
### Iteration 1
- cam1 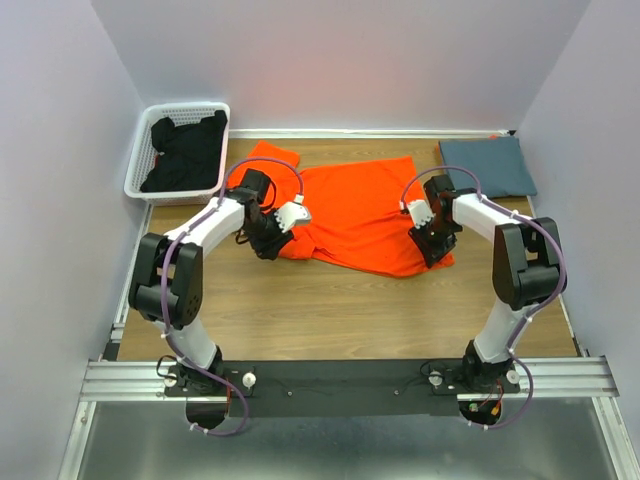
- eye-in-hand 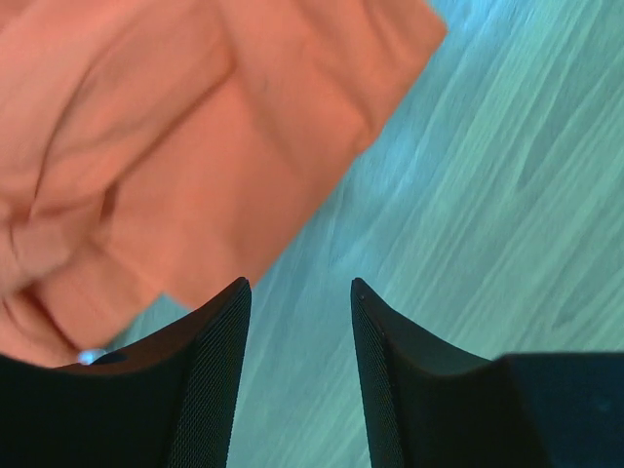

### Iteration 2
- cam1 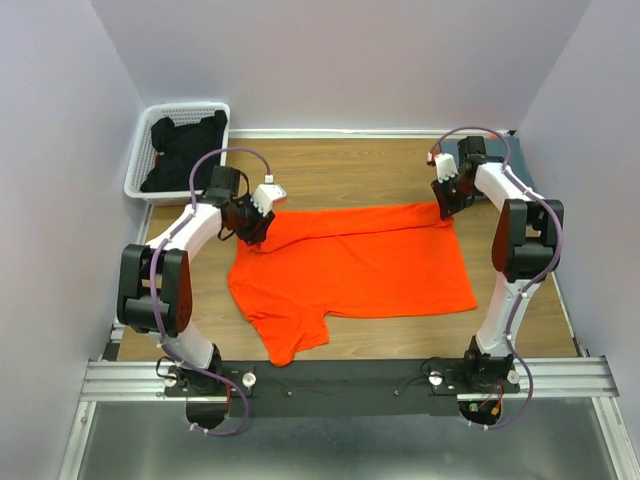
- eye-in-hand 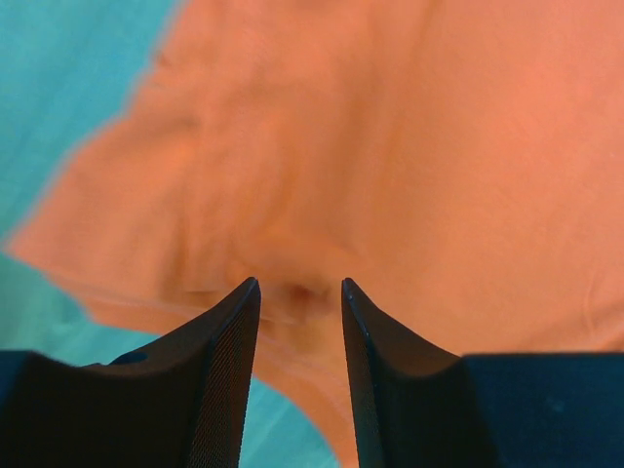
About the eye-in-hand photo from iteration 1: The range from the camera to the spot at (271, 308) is 200 mm.
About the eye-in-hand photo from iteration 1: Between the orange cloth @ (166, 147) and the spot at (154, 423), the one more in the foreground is the spot at (154, 423).
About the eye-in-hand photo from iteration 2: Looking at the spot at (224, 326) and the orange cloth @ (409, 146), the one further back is the orange cloth @ (409, 146).
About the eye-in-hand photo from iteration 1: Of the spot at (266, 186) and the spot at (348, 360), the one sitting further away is the spot at (348, 360).
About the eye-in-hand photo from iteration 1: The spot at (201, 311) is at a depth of 107 mm.
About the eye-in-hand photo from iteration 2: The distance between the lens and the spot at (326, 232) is 196 mm.
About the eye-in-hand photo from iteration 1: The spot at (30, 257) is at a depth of 177 mm.
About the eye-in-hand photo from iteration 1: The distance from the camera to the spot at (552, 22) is 151 mm.
